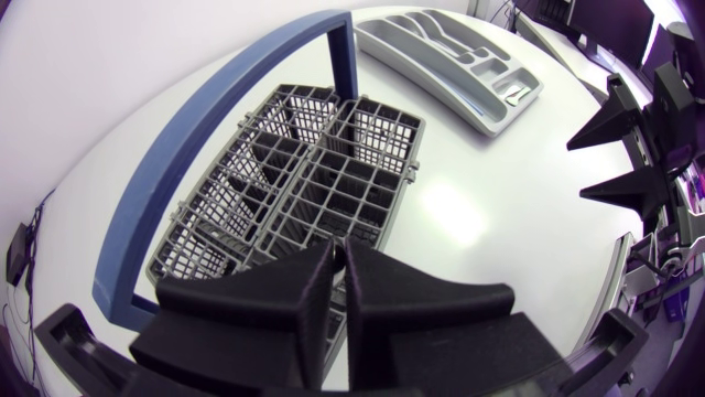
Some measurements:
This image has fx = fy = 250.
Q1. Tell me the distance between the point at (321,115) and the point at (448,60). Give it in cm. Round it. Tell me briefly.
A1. Close to 32 cm.

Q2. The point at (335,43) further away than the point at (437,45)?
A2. no

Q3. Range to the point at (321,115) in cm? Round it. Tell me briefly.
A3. Looks like 22 cm.

